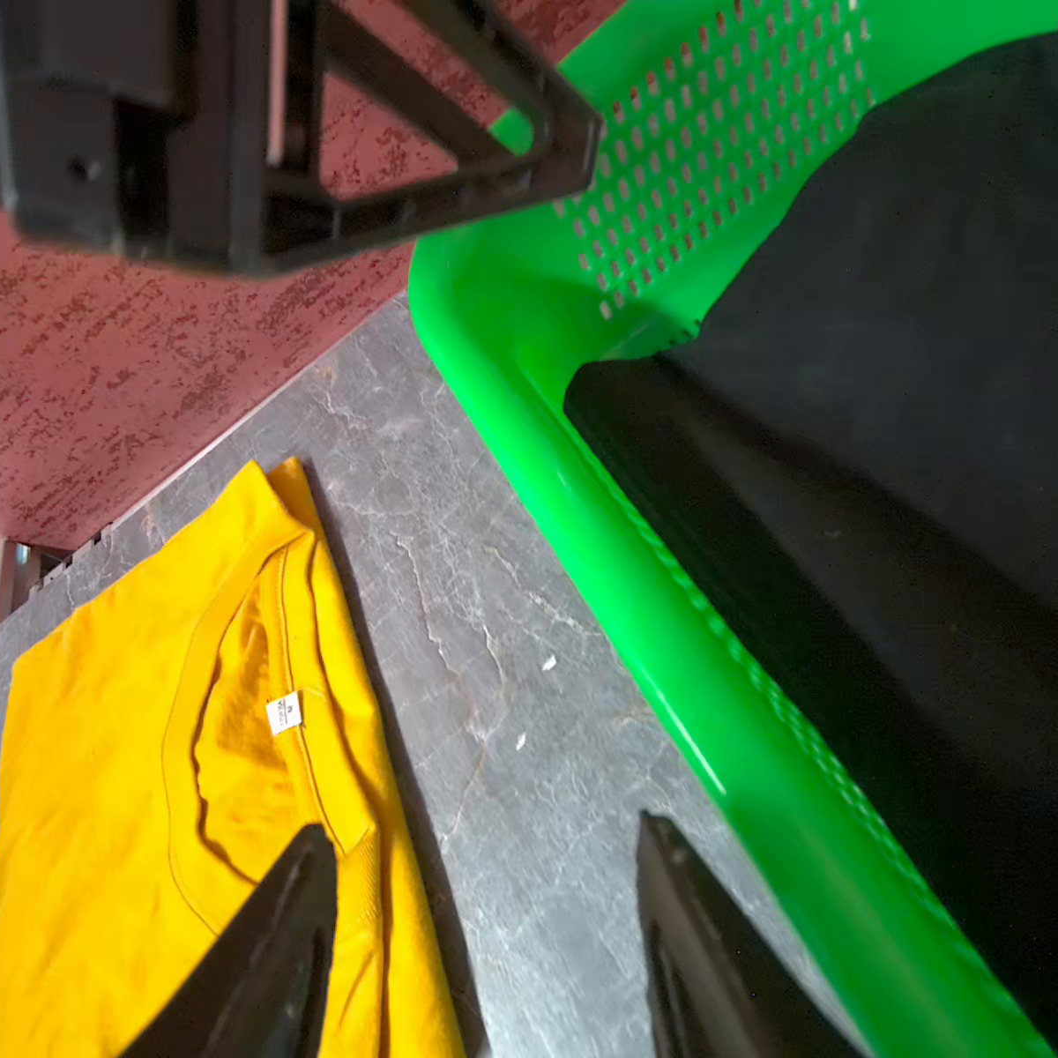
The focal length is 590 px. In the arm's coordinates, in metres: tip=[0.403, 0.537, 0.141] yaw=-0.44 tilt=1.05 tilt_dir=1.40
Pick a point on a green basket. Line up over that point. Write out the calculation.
Green basket: at (730, 97)
Going straight down, the gripper lands at: (626, 874)
Gap right in the image ≈ 0.080 m
Gap up in the image ≈ 0.234 m
Image right, in the arm's axes = (cos(yaw), sin(yaw)) = (cos(-0.44), sin(-0.44)) = (0.905, -0.426)
Image up, in the arm's axes = (-sin(yaw), cos(yaw)) = (0.426, 0.905)
Move = gap right × image right + gap up × image up = 0.080 × (0.905, -0.426) + 0.234 × (0.426, 0.905) = (0.172, 0.178) m
Goal = tip + move = (0.403, 0.537) + (0.172, 0.178) = (0.575, 0.715) m
Distance to move = √(0.172² + 0.178²) = 0.248 m
Lined up already (within 0.02 m)? 0.248 ≥ 0.02, so no
